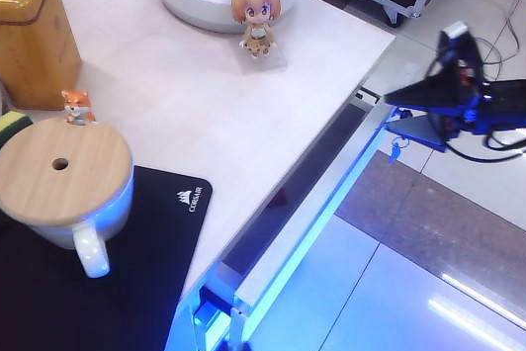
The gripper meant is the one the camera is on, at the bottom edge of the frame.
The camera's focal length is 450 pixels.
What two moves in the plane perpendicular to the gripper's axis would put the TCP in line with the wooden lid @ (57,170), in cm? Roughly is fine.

left 17cm and down 9cm

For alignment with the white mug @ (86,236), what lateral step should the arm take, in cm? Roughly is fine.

left 14cm

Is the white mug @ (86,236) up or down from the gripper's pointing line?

down

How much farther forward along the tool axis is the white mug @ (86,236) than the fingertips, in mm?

205mm

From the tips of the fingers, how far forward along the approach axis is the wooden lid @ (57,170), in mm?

242mm

